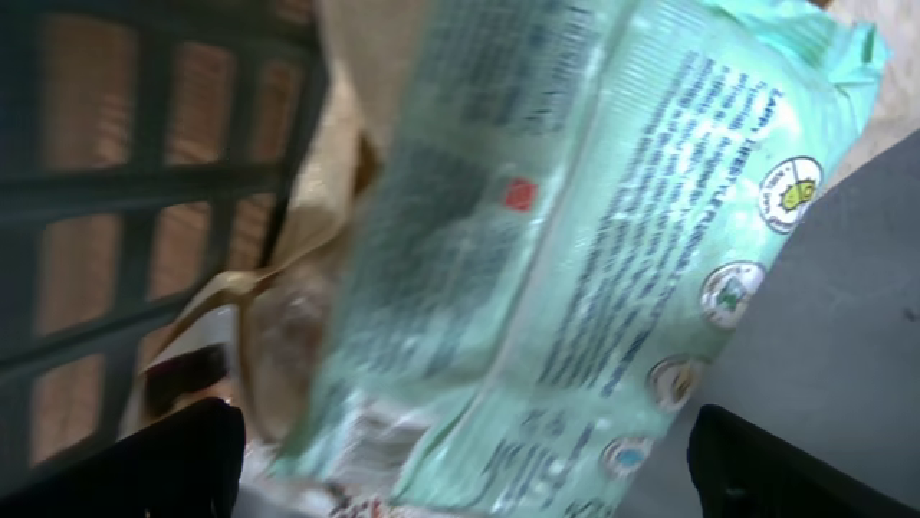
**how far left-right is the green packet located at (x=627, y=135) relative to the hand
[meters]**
The lateral move that lines the hand up with the green packet located at (x=627, y=135) is 0.028 m right.

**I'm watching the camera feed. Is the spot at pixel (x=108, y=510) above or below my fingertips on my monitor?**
In the image, the spot at pixel (x=108, y=510) is below the fingertips.

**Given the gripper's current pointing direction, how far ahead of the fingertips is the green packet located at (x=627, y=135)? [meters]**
Ignoring sideways offset, the green packet located at (x=627, y=135) is ahead of the fingertips along the gripper's pointing direction by 0.006 m.

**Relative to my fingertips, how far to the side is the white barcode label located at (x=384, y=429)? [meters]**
The left/right gap between the gripper fingers and the white barcode label located at (x=384, y=429) measures 0.014 m left.

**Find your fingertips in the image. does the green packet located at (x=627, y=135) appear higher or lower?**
In the image, the green packet located at (x=627, y=135) appears higher than the fingertips.

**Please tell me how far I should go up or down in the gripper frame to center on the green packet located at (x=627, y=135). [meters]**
The up/down move of the end effector in its own frame that lines it up with the green packet located at (x=627, y=135) is 0.057 m up.

